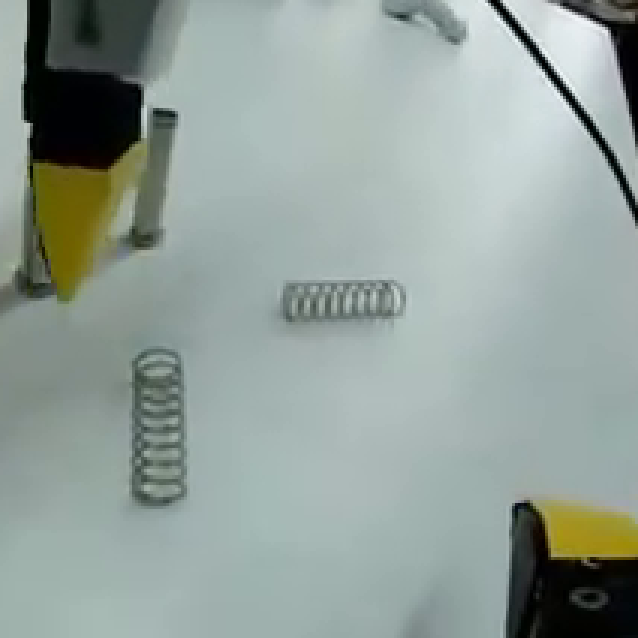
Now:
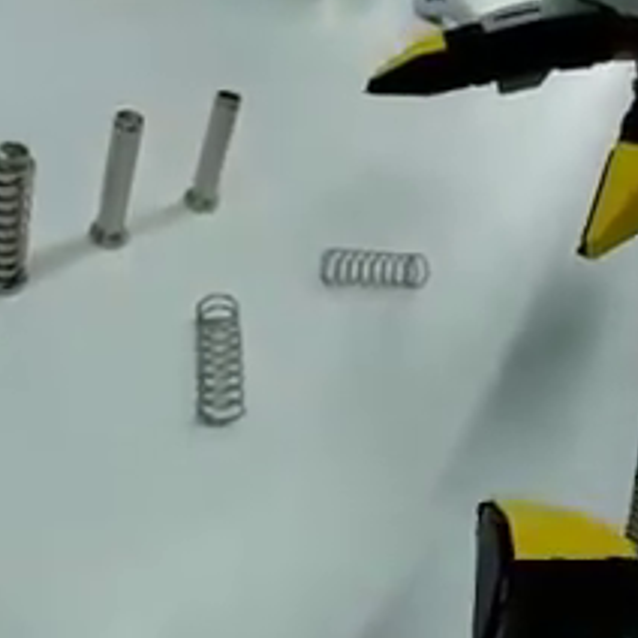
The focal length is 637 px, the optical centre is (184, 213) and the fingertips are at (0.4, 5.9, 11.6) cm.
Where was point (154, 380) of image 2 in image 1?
[84, 455]
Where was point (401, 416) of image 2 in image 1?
[380, 475]
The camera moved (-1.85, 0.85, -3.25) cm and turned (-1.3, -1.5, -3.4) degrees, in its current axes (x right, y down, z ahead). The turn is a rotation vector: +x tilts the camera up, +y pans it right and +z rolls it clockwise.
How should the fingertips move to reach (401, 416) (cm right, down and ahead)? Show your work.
Same point in image 1: (380, 475)
Lens distortion: too large to triangulate
Estimated depth ≈ 22.0 cm
Right of the camera ≈ 8.1 cm
Down from the camera ≈ 7.6 cm
From the fingertips = (right, down, depth) - fingertips = (8.1, 7.6, 22.0) - (0.4, 5.9, 11.6) = (7.7, 1.7, 10.4) cm
Is that point where the fingertips would close? no
